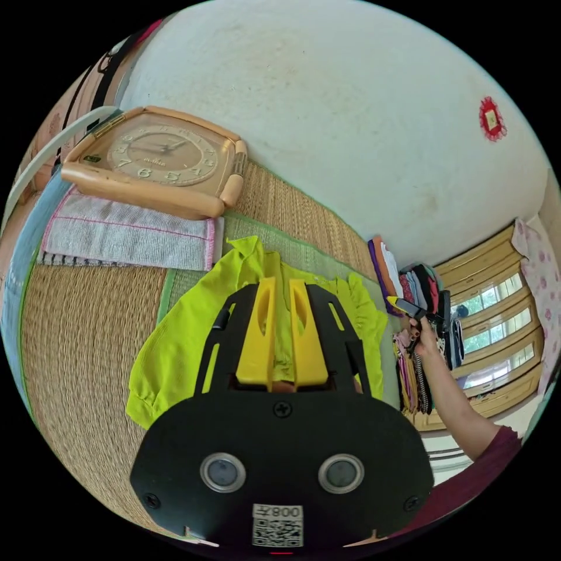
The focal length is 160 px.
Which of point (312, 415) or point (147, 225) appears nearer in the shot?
point (312, 415)

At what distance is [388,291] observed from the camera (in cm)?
101.1

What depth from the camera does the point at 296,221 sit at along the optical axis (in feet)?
2.11

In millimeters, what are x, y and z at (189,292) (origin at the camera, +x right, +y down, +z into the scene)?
(-182, 13, 292)

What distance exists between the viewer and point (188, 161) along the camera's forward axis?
352mm

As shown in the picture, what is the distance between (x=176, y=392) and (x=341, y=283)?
2.197 ft

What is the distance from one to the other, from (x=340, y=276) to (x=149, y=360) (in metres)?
0.73

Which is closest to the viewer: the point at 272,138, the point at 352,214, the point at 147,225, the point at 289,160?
the point at 147,225

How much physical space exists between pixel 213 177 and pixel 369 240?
118.8 cm

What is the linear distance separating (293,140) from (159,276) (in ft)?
2.29

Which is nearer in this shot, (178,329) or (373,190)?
(178,329)

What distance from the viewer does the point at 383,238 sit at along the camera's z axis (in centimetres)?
116.9

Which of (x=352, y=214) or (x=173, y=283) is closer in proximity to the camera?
(x=173, y=283)

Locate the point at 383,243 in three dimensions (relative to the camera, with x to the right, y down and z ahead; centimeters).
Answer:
(77.7, -32.6, 110.6)

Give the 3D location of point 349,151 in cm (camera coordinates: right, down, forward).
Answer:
(30.2, -60.4, 55.4)

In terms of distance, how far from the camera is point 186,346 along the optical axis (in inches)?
10.36

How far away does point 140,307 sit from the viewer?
241 mm

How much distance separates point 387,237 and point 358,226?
337mm

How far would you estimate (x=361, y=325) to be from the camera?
2.123ft

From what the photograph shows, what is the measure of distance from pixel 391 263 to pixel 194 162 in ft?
4.42

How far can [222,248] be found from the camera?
0.39m

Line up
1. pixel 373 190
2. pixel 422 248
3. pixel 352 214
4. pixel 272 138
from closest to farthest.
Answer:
pixel 272 138 < pixel 373 190 < pixel 352 214 < pixel 422 248

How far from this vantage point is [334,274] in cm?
68.3
